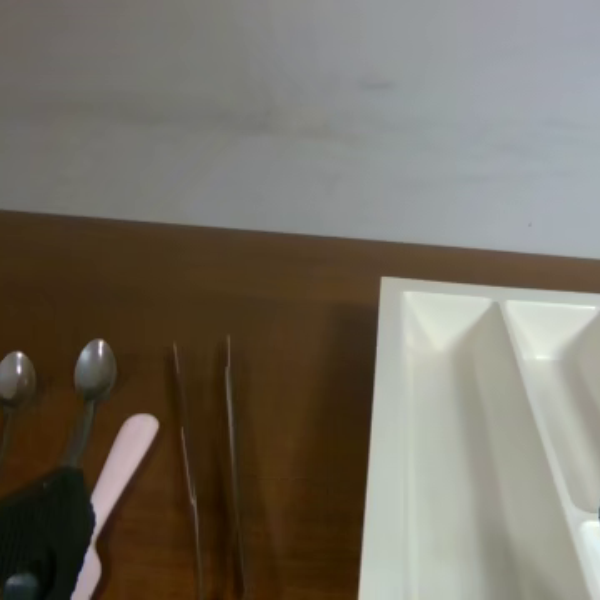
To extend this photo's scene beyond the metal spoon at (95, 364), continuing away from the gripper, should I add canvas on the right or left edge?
left
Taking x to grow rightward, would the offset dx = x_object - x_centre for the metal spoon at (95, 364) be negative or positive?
negative
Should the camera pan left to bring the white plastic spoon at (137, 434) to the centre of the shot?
yes
